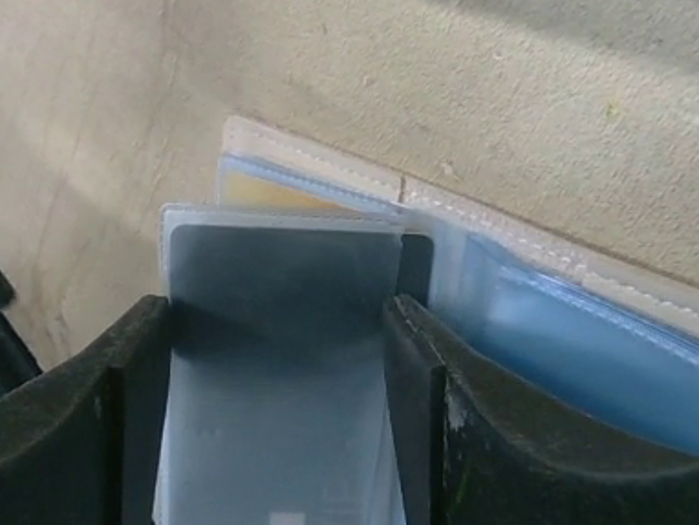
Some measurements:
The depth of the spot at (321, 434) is 6.3 inches.
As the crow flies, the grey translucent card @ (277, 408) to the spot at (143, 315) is 1.7 inches.
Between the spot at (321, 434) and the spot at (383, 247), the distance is 1.8 inches.
